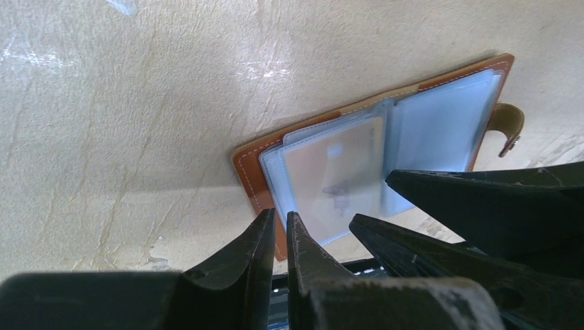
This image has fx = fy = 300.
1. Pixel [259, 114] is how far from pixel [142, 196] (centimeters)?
6.9 centimeters.
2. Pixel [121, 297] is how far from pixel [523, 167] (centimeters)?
32.2 centimeters.
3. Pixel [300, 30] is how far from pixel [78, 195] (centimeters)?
12.0 centimeters.
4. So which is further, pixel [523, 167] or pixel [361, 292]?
Pixel [523, 167].
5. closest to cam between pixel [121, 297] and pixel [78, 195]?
Pixel [121, 297].
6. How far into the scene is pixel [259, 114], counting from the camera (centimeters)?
13.6 centimeters.
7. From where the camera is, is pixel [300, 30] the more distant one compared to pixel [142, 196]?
No.
